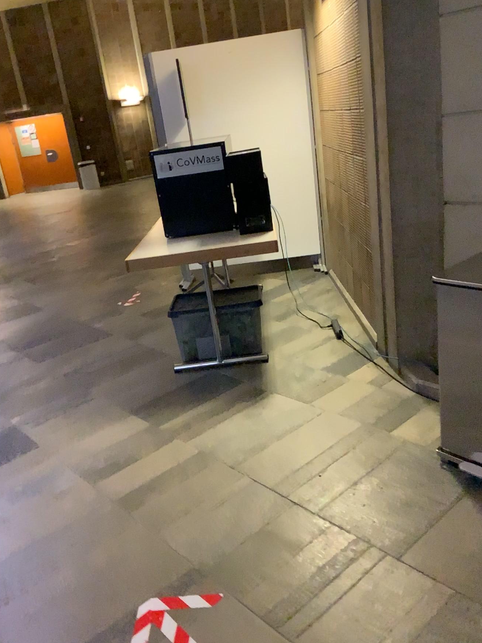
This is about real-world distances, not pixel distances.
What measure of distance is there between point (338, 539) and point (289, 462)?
0.51 meters

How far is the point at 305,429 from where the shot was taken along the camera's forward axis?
269 cm

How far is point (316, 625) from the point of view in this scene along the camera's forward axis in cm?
168

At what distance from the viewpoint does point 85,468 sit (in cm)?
264

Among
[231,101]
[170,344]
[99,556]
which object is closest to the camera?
[99,556]

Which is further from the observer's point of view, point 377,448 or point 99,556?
point 377,448

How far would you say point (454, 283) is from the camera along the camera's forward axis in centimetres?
206

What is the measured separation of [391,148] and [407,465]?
4.72ft

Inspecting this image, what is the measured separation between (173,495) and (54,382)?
5.20ft

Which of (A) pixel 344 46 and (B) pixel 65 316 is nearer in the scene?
(A) pixel 344 46

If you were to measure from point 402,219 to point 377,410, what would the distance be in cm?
93

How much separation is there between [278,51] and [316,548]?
4003 millimetres

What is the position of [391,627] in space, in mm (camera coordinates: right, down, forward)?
(421, 859, 1635)

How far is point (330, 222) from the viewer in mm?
4478

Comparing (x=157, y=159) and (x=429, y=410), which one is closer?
(x=429, y=410)

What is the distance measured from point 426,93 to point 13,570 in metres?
2.55

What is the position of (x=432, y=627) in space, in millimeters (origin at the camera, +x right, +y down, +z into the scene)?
(531, 850, 1618)

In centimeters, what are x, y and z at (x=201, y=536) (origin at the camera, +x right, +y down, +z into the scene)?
(-14, 77, 209)

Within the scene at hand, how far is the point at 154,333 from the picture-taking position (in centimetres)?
423

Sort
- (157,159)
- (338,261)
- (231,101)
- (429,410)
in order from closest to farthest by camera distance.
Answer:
1. (429,410)
2. (157,159)
3. (338,261)
4. (231,101)

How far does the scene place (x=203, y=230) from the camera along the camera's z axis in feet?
11.6

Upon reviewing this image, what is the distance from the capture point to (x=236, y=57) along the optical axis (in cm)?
471

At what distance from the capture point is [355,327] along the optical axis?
380 centimetres
